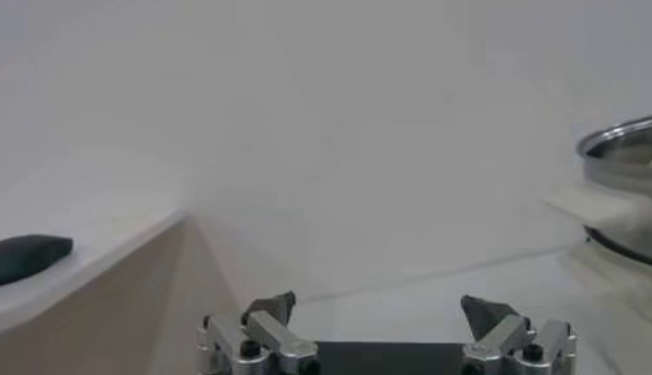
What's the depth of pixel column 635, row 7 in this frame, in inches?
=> The distance from the camera to pixel column 635, row 7 is 22.4 inches.
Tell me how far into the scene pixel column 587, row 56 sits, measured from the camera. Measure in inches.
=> The depth of pixel column 587, row 56 is 23.1 inches.
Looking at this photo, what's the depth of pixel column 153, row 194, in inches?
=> Relative to the camera, pixel column 153, row 194 sits at a depth of 27.5 inches.
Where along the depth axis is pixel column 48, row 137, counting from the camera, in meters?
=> The range from the camera to pixel column 48, row 137 is 0.694 meters.
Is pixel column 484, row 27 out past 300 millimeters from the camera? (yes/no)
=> Yes.
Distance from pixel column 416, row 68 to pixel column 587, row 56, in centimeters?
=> Pixel column 587, row 56 and pixel column 416, row 68 sit about 24.6 centimeters from each other.
